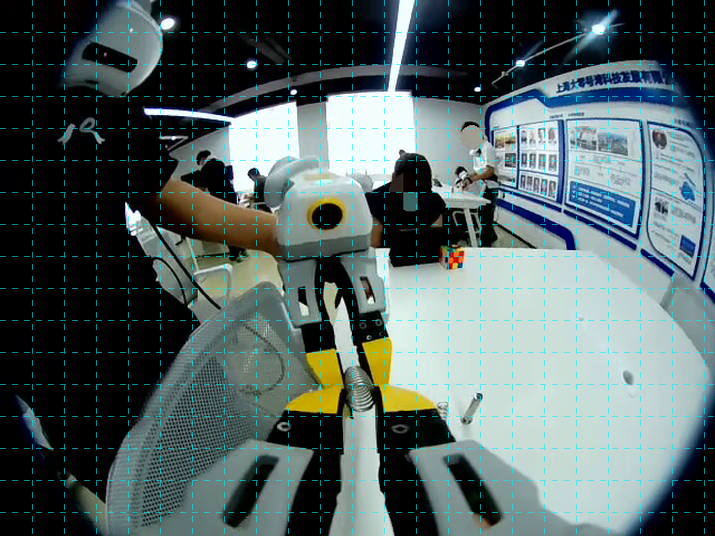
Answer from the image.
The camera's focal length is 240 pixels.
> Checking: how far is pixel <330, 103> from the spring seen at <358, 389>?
About 5158 mm, straight-line.
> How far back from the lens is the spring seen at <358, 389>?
That's 116 mm.
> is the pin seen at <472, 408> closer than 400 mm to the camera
yes
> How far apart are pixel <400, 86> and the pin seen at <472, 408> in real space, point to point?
I'd say 5094 mm.
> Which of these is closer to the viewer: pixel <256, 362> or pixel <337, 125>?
Pretty sure it's pixel <256, 362>.
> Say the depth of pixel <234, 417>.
Depth: 226 mm.
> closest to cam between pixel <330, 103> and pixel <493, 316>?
Pixel <493, 316> sits closer.
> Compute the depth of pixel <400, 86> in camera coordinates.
I'd estimate 3470 mm.
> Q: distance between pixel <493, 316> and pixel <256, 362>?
It's about 458 mm.
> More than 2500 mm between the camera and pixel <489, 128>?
yes
